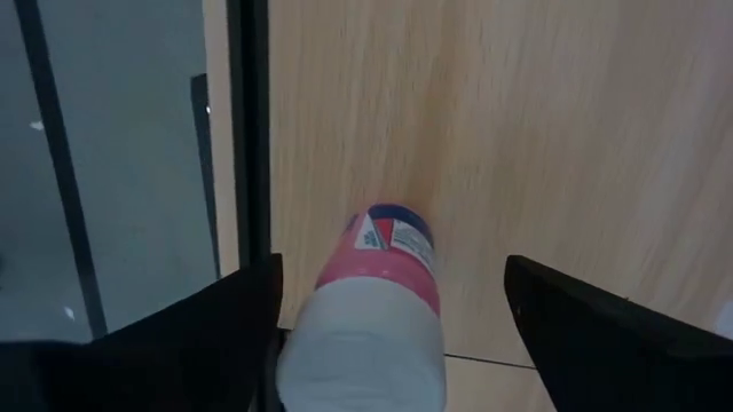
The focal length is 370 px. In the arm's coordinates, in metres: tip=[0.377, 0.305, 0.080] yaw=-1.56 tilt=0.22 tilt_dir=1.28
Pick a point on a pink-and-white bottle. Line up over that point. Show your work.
Pink-and-white bottle: at (372, 300)
Spot straight below the gripper: (403, 274)
Error right in the picture ≈ -0.002 m
Error up in the picture ≈ 0.009 m, after correcting for the viewing angle (in raw pixels, the point is below the landing spot)
Picture right, in the arm's axes = (cos(yaw), sin(yaw)) = (cos(-1.56), sin(-1.56)) = (0.011, -1.000)
Picture up, in the arm's axes = (-sin(yaw), cos(yaw)) = (1.000, 0.011)
Move = error right × picture right + error up × picture up = -0.002 × (0.011, -1.000) + 0.009 × (1.000, 0.011) = (0.009, 0.002) m
Goal = tip + move = (0.377, 0.305) + (0.009, 0.002) = (0.386, 0.307) m
Distance to move = √(0.009² + 0.002²) = 0.009 m
Lined up already (within 0.02 m)? 0.009 < 0.02, so yes
